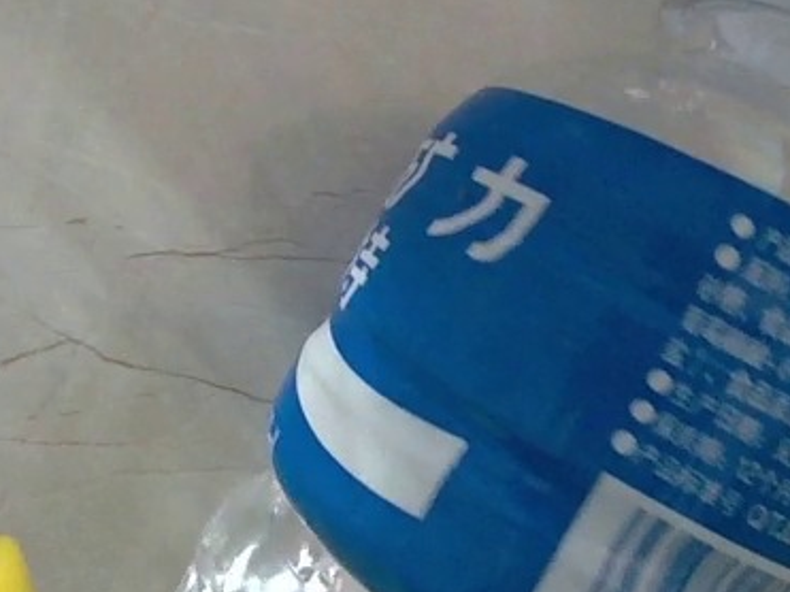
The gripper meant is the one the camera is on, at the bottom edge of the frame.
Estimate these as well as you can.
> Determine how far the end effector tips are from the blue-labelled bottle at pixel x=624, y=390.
Approx. 3.5 centimeters.
